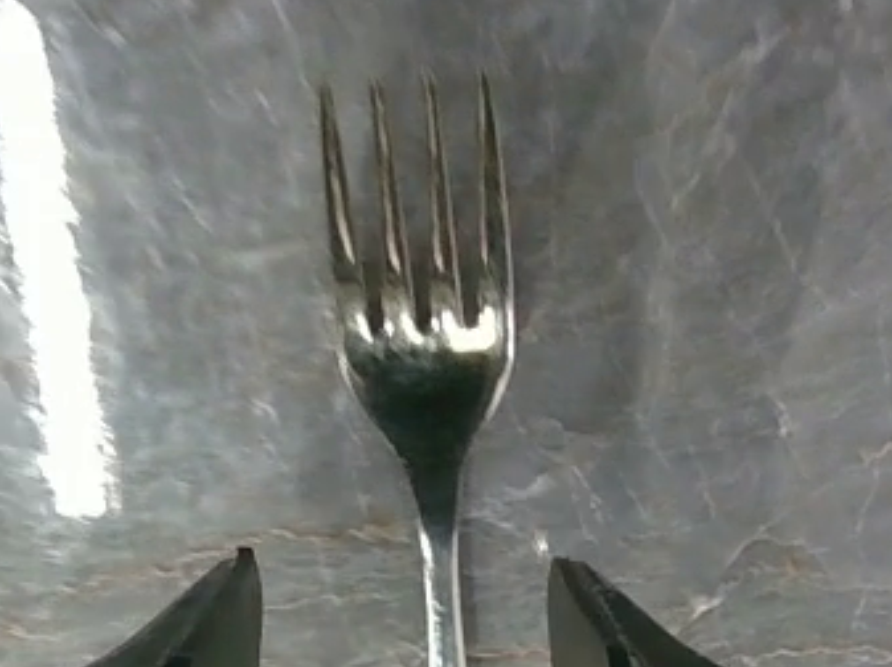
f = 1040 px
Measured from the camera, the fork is 0.157 metres away.
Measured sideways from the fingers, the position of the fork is 0.004 metres right.
